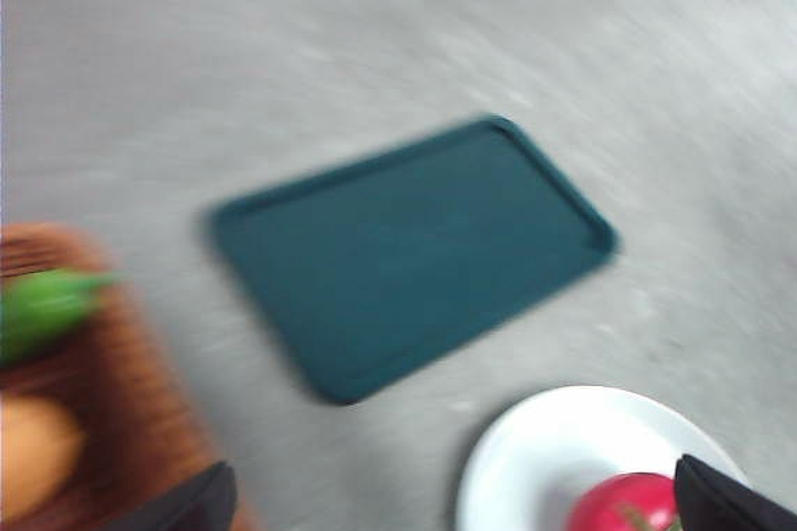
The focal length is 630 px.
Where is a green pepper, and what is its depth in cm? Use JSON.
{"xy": [45, 303], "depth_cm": 28.1}
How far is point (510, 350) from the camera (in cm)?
41.9
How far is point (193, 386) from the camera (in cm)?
35.5
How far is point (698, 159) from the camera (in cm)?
57.9
